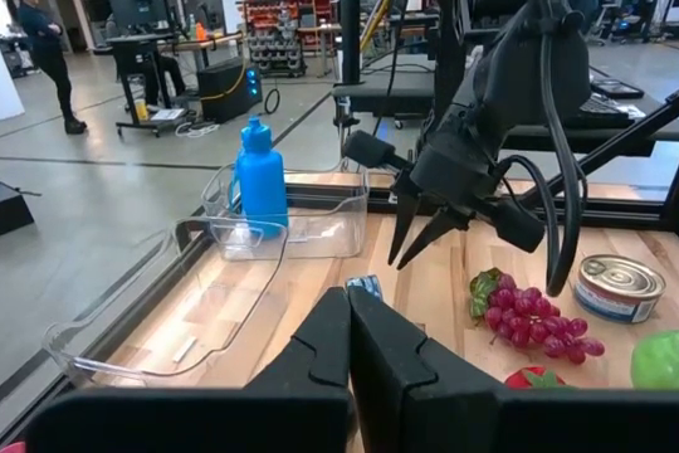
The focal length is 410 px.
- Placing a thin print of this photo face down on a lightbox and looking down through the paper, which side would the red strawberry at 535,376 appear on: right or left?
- left
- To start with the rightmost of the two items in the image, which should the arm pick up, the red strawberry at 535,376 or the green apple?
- the green apple
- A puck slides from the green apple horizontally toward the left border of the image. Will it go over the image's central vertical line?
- yes
